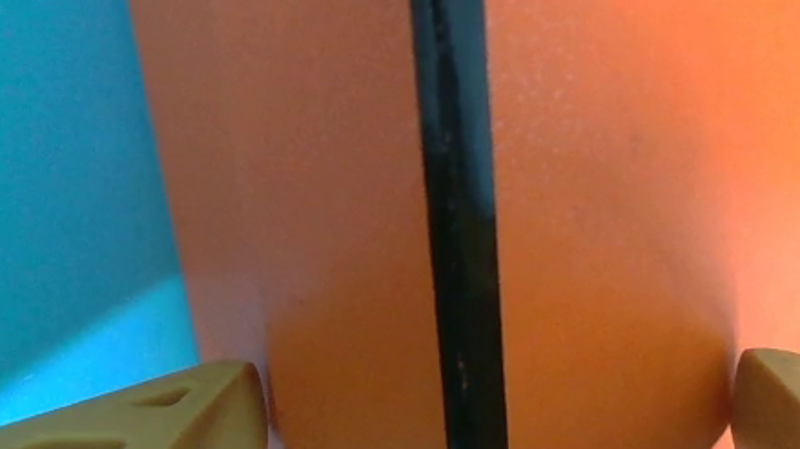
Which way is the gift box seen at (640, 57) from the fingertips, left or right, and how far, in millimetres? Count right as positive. 13
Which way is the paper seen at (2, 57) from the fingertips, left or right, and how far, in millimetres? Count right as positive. -63
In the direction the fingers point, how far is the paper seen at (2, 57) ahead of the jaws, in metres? 0.015
